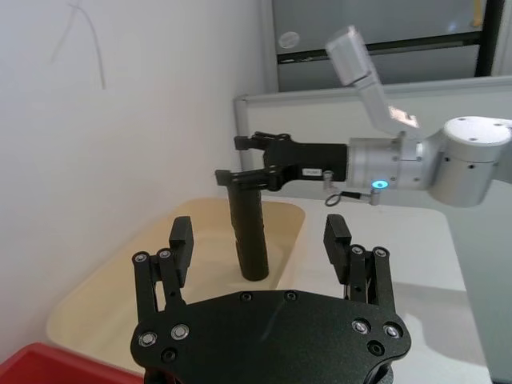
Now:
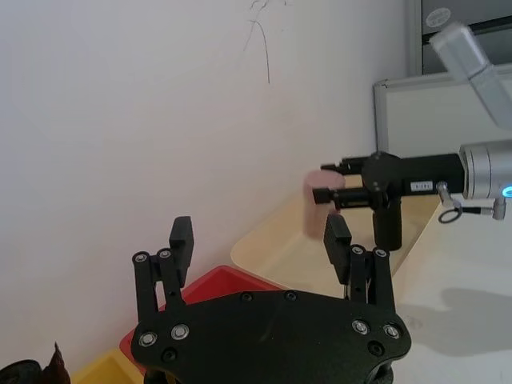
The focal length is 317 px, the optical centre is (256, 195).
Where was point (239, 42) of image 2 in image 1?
[52, 29]
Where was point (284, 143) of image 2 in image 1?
[130, 163]
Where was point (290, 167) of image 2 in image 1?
[140, 191]
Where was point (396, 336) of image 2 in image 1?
on the gripper
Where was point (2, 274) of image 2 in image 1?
out of view
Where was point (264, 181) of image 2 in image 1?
[104, 211]
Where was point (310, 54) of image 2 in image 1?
[159, 59]
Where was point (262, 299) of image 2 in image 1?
on the gripper
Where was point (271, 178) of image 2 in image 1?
[115, 206]
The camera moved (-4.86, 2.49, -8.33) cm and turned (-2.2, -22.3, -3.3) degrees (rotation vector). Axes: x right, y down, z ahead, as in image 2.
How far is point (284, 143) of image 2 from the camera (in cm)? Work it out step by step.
Same point in image 1: (130, 163)
Lens distortion: small
Without the rotation = (130, 163) rotated by (2.2, 22.3, 3.3) degrees = (261, 150)
Disparity in x = 261 − 284 = -23 px
Pixels from centre = 261 − 256 = 5 px
Depth = (focal length × move right − pixels from centre × move ahead) / disparity = (317 × (-4.86) − 5 × (-8.33)) / (-23) = (-1540.62 − (-41.65)) / (-23) = -1498.97 / (-23) = 65.2 cm
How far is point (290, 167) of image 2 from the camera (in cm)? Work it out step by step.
Same point in image 1: (140, 191)
Lens distortion: small
Without the rotation = (140, 191) rotated by (2.2, 22.3, 3.3) degrees = (269, 176)
Disparity in x = 269 − 290 = -21 px
Pixels from centre = 269 − 256 = 13 px
Depth = (focal length × move right − pixels from centre × move ahead) / disparity = (317 × (-4.86) − 13 × (-8.33)) / (-21) = (-1540.62 − (-108.29)) / (-21) = -1432.33 / (-21) = 68.2 cm
